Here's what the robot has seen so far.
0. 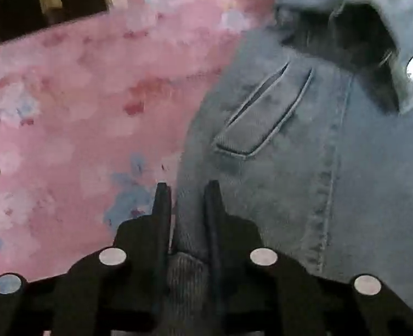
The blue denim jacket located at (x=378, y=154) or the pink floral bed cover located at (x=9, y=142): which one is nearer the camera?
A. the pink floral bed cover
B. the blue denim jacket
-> B
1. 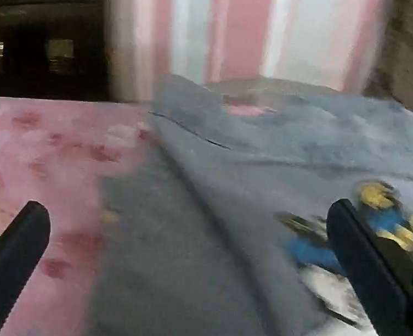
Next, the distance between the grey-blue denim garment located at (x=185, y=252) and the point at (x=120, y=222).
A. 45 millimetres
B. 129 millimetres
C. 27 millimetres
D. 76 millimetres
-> A
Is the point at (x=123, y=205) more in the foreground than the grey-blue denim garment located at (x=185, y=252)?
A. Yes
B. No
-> B
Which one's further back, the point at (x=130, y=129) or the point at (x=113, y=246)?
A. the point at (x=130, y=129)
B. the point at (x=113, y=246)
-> A
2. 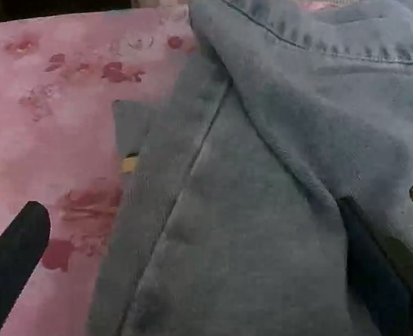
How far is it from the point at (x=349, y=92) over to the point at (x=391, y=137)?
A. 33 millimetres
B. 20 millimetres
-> A
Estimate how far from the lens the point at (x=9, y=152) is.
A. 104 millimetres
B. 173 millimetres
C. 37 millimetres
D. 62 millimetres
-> B
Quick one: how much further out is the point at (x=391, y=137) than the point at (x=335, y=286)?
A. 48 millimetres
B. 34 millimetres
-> B
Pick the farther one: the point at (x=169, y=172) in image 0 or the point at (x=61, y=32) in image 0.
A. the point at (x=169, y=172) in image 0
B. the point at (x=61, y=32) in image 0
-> B
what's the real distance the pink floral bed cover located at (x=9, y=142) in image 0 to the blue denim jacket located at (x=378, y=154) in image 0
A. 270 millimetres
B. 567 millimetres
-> A
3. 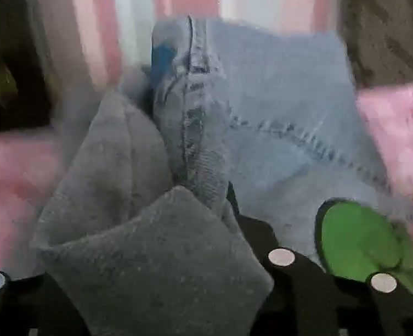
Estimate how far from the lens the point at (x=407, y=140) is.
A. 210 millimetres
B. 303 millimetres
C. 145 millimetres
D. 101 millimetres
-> B
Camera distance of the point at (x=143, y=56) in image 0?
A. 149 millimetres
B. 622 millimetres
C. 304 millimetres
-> C
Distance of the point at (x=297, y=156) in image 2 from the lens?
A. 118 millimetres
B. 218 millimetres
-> A
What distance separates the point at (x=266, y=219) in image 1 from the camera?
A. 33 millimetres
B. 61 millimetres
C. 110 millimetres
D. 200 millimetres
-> D
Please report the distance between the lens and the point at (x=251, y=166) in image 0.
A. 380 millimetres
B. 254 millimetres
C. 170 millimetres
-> C
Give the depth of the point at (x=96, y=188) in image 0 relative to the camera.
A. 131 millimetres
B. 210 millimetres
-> B
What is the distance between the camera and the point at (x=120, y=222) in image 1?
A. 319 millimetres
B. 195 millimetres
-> B
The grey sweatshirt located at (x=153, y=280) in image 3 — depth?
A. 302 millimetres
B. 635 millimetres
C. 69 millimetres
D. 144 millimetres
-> C
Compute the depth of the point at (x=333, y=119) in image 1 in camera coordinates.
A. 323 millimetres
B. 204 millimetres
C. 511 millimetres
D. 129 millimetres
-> A
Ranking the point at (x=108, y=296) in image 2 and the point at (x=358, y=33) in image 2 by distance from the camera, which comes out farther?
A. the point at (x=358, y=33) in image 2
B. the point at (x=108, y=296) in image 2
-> A
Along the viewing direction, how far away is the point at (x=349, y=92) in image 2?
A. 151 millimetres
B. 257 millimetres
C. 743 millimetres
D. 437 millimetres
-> A
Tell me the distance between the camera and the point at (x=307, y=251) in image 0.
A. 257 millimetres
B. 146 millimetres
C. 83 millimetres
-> B
